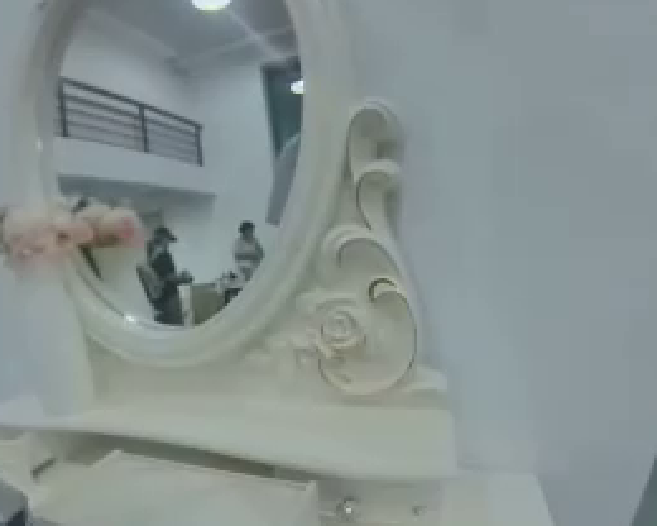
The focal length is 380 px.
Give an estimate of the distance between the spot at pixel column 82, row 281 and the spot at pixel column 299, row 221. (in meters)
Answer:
0.371 m.
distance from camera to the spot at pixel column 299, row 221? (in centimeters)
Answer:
43.2 cm.
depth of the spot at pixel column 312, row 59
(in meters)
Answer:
0.426 m.
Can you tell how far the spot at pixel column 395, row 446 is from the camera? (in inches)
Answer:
13.1 in.
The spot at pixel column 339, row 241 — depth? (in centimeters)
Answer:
42.0 cm.
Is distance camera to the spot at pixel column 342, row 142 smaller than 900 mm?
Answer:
Yes.
